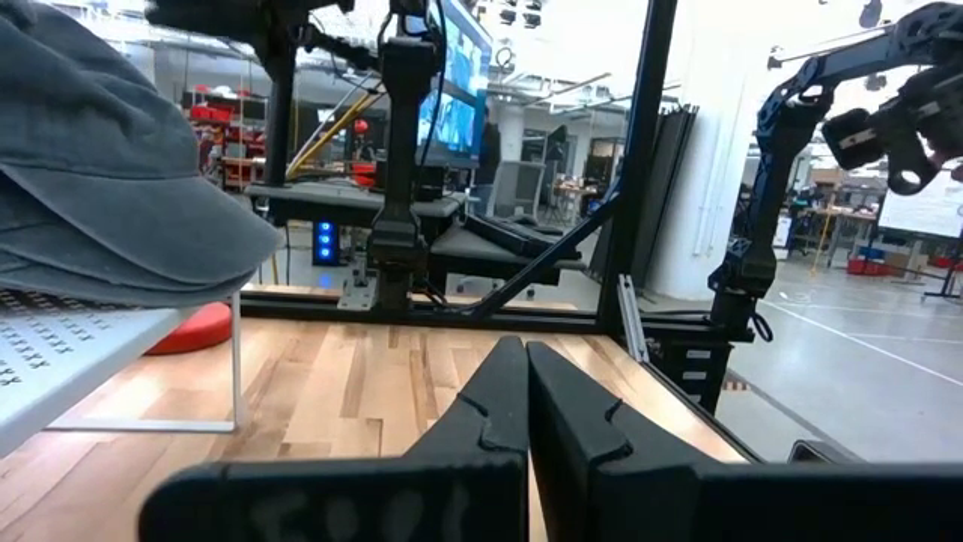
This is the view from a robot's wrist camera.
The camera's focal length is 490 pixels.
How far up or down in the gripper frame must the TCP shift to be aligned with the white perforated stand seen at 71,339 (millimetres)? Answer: It's 57 millimetres down in the gripper's frame.
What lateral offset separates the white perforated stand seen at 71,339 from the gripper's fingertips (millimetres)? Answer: 219 millimetres to the left, more or less.
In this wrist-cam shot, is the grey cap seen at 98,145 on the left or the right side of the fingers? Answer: Going by the photo, left.
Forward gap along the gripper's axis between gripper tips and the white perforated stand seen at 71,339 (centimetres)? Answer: I'd say 11.9 centimetres.
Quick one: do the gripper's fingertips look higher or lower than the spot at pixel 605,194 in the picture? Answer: The gripper's fingertips are lower in the picture.
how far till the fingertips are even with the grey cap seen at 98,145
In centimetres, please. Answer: About 19.9 centimetres.
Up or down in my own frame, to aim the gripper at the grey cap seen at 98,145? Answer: Go up.
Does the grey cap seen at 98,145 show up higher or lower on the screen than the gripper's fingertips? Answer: In the image, the grey cap seen at 98,145 appears higher than the gripper's fingertips.
